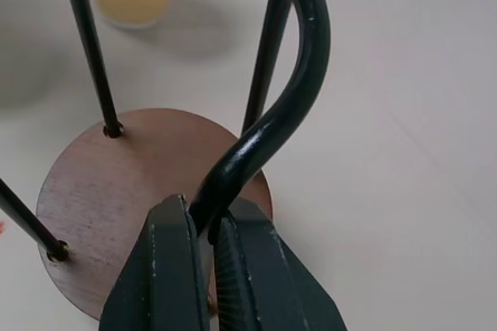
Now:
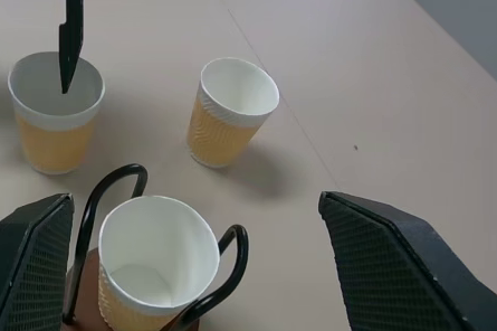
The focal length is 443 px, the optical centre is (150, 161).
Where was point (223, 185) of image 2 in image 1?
[153, 48]
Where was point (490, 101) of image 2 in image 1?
out of view
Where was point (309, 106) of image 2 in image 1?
out of view
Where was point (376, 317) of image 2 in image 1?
on the gripper
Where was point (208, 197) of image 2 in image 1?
[133, 67]
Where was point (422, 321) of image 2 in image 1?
on the gripper
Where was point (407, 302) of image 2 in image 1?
on the gripper
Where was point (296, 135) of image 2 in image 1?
out of view
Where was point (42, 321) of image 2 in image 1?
on the gripper
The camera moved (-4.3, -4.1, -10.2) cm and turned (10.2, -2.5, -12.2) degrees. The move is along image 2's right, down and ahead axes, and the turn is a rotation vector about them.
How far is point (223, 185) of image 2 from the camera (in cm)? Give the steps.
Match in image 1: (153, 48)
Lens distortion: small
Corrected for the turn = (153, 48) rotated by (-10.2, 2.5, 12.2) degrees = (187, 134)
Shift in y = 134 - 185 = -51 px
Pixels from centre = 134 - 161 = -27 px
Depth = (focal length * move down - pixels from centre * move ahead) / shift = (443 * (-4.1) - (-27) * (-10.2)) / (-51) = (-1816.3 - 275.4) / (-51) = -2091.7 / (-51) = 41.0 cm
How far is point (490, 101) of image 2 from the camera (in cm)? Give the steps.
Match in image 1: out of view, so can't triangulate
Depth ~ 60.7 cm
